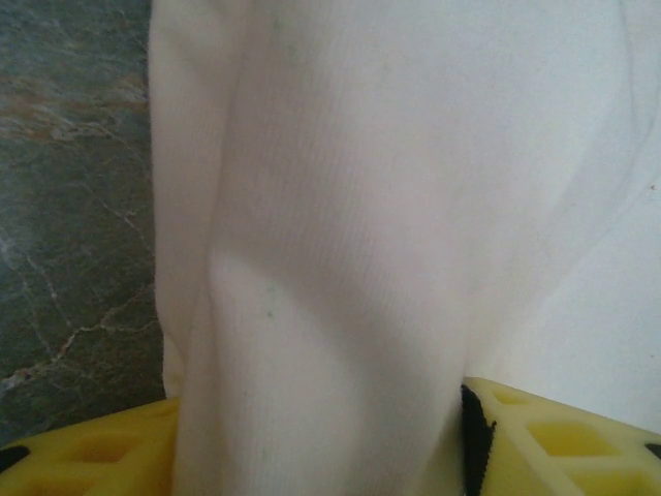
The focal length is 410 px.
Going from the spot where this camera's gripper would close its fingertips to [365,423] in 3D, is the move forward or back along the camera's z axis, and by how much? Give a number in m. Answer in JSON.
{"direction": "back", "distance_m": 0.022}

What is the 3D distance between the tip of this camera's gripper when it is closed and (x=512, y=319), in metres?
0.065

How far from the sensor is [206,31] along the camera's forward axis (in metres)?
0.080

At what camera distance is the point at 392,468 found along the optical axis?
7.3cm

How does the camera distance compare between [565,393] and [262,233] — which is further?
[565,393]

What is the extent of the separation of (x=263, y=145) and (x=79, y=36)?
0.133 ft

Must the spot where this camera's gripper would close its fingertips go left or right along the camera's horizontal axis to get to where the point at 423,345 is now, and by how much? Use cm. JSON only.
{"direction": "right", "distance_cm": 1.7}

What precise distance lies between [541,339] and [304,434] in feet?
0.310

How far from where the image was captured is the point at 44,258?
0.077 metres

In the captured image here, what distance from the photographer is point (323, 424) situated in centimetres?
6.8

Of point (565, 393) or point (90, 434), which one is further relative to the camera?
point (565, 393)

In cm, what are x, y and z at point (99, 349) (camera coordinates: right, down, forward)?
(-4.7, 2.1, 8.4)

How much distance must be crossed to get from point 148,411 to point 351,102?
0.226 ft

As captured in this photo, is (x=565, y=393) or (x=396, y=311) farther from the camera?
(x=565, y=393)

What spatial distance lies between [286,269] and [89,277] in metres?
0.043

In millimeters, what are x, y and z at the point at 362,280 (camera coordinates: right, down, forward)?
(6, 5, 70)

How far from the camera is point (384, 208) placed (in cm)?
7.3

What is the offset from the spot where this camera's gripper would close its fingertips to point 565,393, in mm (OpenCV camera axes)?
(79, 13, 40)

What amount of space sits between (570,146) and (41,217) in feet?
0.482

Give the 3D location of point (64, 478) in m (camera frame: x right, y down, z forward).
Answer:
(-0.038, 0.033, 0.058)

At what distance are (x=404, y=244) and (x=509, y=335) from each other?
0.068m

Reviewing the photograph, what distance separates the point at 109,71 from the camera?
0.249 ft

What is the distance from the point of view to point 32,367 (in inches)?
3.12

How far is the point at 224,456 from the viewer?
65mm

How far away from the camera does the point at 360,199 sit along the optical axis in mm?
70
